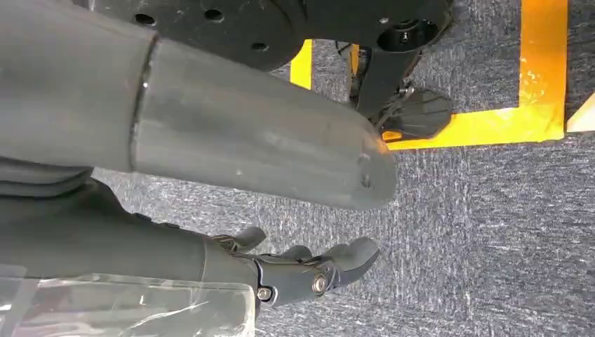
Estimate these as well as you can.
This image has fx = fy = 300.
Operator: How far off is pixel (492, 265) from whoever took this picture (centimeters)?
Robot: The estimated depth of pixel (492, 265) from the camera is 53.1 cm.
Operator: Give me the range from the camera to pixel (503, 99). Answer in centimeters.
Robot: The z-distance from the camera to pixel (503, 99) is 53.7 cm.
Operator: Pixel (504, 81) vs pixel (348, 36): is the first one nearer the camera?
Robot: nope
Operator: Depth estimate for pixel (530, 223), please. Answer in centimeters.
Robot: Pixel (530, 223) sits 50.9 cm from the camera.
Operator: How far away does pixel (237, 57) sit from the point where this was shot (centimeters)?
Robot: The camera sees pixel (237, 57) at a depth of 17.9 cm.
